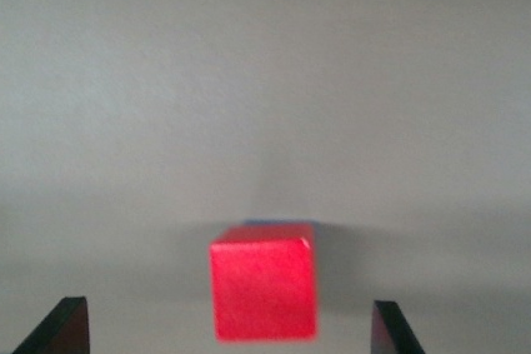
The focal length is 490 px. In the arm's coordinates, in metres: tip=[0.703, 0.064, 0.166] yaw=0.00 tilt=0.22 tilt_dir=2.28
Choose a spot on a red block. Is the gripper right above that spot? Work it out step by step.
Red block: at (265, 282)
Spot straight below the gripper: (268, 261)
Offset right in the image ≈ -0.002 m
Offset up in the image ≈ -0.011 m
Image right, in the arm's axes = (cos(yaw), sin(yaw)) = (cos(0.00), sin(0.00)) = (1.000, 0.000)
Image up, in the arm's axes = (-sin(yaw), cos(yaw)) = (0.000, 1.000)
Move = offset right · image right + offset up · image up = -0.002 · (1.000, 0.000) + (-0.011) · (0.000, 1.000) = (-0.002, -0.011) m
Target = tip + move = (0.703, 0.064) + (-0.002, -0.011) = (0.701, 0.053) m
Length of the move = √((-0.002)² + (-0.011)²) = 0.011 m
Lined up (within 0.02 m)? 0.011 < 0.02, so yes
